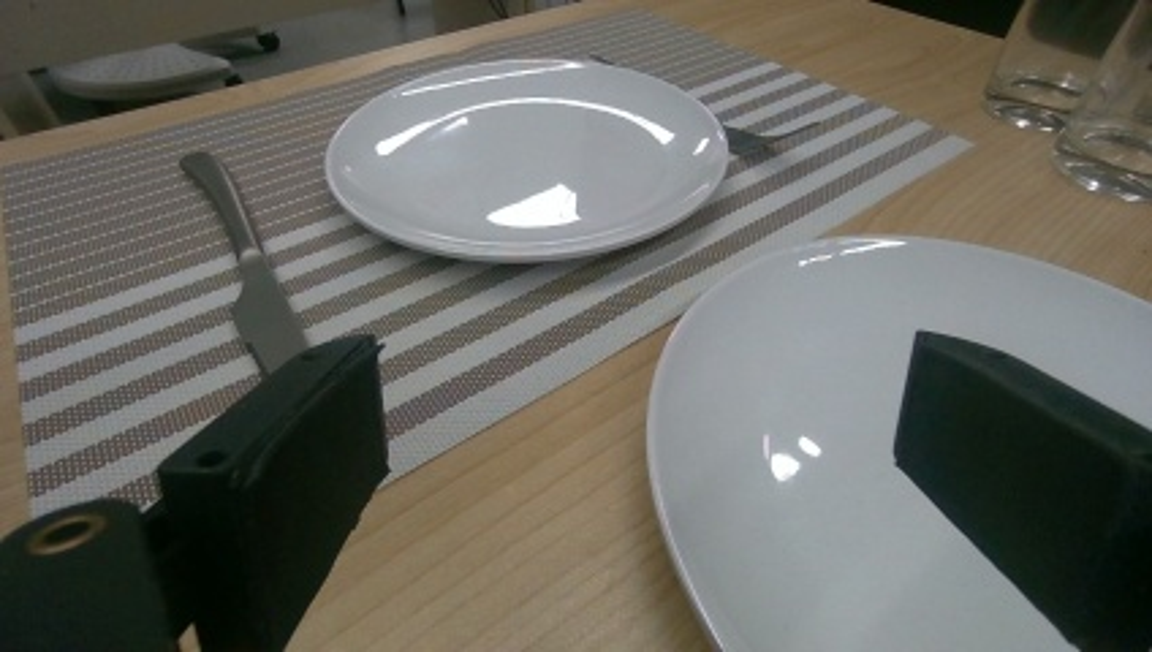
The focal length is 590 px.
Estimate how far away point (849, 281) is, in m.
0.226
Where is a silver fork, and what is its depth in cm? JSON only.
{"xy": [745, 142], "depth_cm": 33.2}
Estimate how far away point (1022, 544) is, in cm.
7.4
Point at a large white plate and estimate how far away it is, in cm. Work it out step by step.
Pixel: (514, 161)
Edges: (327, 161), (726, 161)
Size in the image = 726 - 327 = 399 px
Physical size ~ 19.3 cm
Depth = focal length * physical size / size in the image = 590 * 19.3 / 399 = 28.5 cm
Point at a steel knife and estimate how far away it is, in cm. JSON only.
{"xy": [264, 319], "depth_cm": 22.6}
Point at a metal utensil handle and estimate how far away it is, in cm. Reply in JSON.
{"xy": [202, 167], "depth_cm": 30.1}
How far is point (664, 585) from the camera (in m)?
0.161
